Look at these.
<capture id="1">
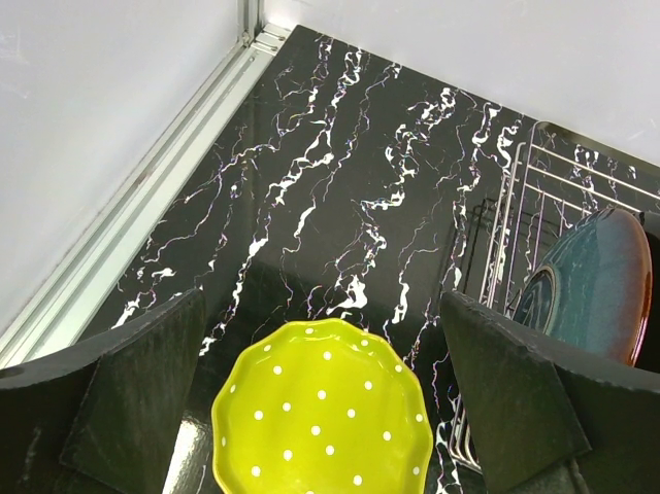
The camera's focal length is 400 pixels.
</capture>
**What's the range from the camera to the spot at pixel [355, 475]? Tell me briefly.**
Around 34.6 cm.

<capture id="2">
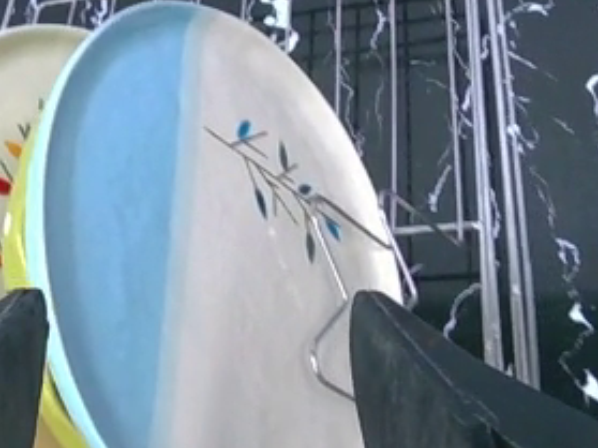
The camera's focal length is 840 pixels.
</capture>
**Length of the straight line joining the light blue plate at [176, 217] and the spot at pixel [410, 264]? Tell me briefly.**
My estimate is 16.8 cm.

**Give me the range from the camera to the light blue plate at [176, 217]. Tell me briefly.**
That's 28.6 cm.

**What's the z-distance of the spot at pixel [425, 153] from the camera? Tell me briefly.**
Maybe 45.1 cm.

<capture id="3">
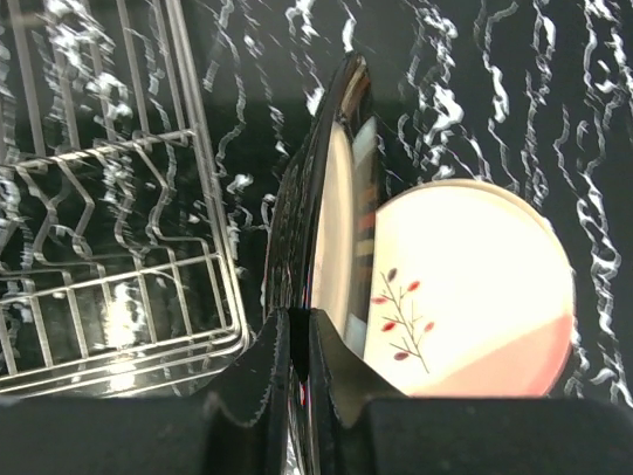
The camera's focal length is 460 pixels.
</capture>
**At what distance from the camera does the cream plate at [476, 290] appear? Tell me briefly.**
Estimated at 37.8 cm.

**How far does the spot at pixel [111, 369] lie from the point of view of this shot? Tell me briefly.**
About 39.6 cm.

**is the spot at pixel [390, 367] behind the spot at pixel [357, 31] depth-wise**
no

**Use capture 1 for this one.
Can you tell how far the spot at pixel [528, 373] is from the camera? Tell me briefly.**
8.6 cm, roughly.

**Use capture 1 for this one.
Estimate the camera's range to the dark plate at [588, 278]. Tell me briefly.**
29.5 cm.

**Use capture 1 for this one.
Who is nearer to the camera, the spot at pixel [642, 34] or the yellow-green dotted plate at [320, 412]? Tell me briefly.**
It looks like the yellow-green dotted plate at [320, 412] is nearer.

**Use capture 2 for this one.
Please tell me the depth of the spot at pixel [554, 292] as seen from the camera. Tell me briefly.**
The depth is 39.9 cm.

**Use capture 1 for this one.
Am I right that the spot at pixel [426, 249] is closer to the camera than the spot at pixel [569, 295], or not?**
no

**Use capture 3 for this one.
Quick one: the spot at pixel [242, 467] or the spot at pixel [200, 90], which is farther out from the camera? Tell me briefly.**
The farther one is the spot at pixel [200, 90].

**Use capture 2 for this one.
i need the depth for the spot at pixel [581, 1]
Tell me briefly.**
47.2 cm or so.

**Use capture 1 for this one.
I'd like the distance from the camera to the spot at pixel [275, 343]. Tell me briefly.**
The depth is 37.5 cm.

